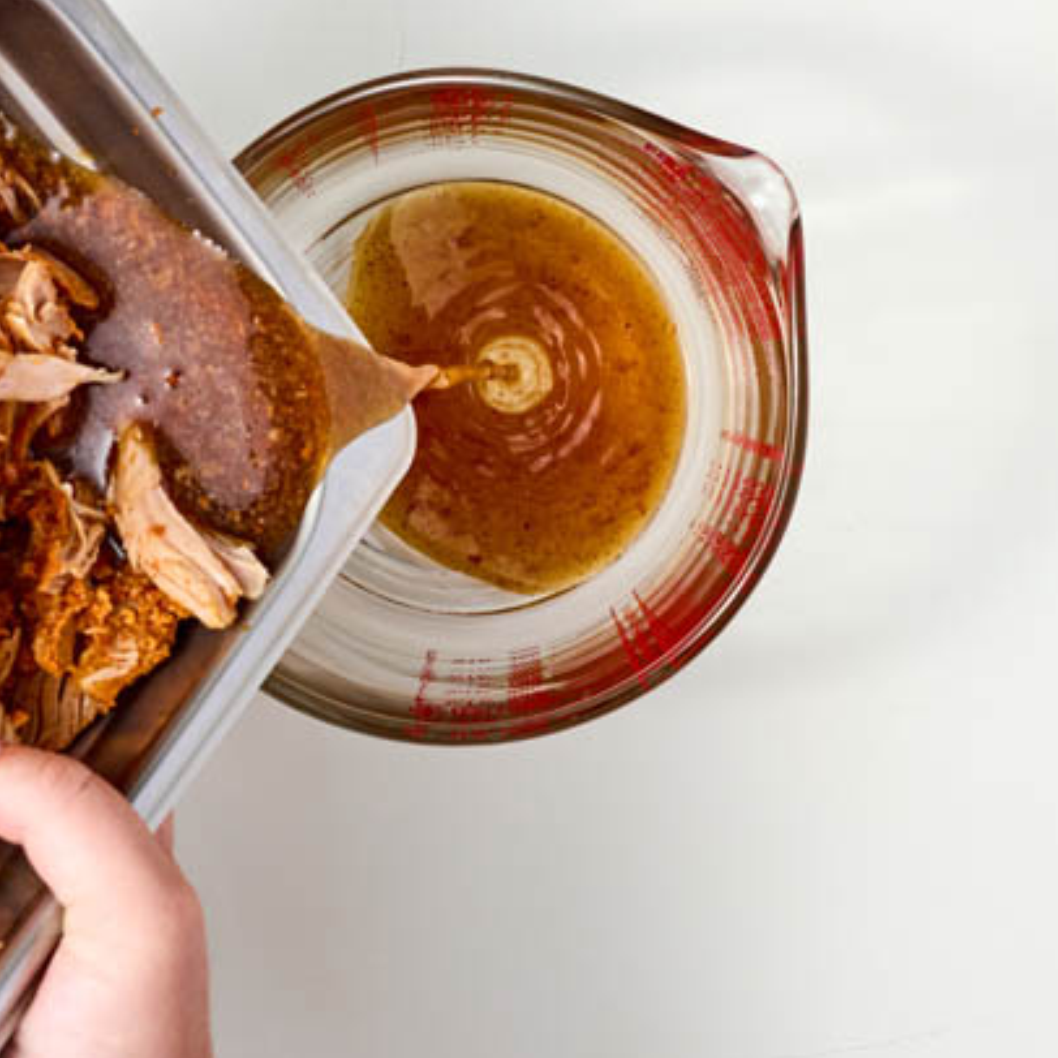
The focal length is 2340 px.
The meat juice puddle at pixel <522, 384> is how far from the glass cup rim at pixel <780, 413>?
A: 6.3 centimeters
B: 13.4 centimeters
A
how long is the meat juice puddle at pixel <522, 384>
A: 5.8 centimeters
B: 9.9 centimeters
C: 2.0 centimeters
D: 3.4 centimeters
B
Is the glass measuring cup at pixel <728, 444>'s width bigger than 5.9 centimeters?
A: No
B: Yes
B
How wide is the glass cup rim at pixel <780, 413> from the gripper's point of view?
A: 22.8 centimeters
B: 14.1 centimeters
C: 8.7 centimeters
B
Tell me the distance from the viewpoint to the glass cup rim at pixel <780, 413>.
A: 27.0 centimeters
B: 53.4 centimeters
B
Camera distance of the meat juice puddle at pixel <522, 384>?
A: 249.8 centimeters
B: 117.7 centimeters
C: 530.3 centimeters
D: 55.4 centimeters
D
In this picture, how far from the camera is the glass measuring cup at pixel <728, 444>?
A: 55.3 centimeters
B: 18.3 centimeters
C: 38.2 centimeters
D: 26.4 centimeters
A
